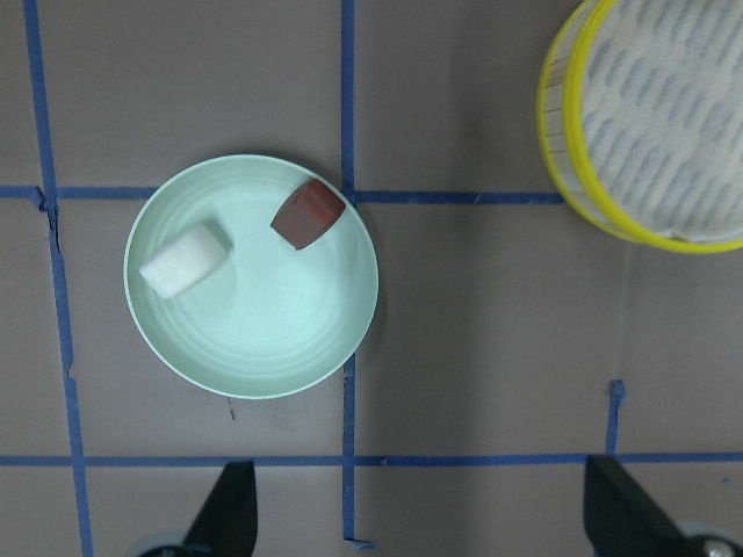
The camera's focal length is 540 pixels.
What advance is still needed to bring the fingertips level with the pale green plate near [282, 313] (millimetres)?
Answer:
293 millimetres
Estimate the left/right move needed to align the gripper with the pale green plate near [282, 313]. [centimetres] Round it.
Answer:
Left by 9 centimetres
